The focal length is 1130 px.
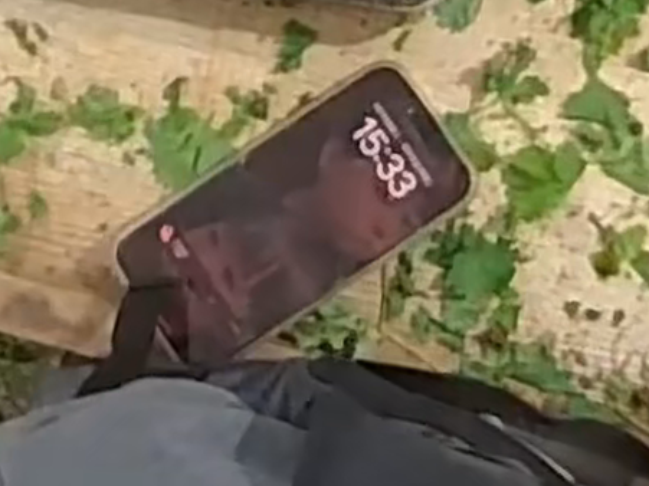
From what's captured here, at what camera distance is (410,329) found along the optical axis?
0.550 m

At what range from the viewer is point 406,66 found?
21.00 inches

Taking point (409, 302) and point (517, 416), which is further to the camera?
point (409, 302)

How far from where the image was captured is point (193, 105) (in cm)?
54.7

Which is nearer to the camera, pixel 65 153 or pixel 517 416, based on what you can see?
pixel 517 416

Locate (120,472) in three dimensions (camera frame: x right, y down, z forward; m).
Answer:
(-0.062, 0.069, 0.341)

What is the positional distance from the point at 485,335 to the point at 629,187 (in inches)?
3.84

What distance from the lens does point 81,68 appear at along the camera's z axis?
0.549 m

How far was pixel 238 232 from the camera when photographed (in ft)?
1.718

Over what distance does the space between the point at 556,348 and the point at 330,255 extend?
0.390ft

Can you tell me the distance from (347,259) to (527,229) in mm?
89

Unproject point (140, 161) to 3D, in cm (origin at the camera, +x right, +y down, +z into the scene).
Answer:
(-9.0, -4.0, 55.0)

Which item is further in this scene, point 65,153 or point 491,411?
point 65,153

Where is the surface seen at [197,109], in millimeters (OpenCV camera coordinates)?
(-62, -65, 547)

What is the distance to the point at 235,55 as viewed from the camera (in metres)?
0.544

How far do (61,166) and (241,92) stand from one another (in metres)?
0.096

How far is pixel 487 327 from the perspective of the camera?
547mm

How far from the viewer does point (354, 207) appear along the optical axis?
526 millimetres

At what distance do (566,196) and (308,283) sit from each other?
5.12 inches

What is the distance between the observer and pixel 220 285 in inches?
20.69

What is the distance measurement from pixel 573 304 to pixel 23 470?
29.5 cm
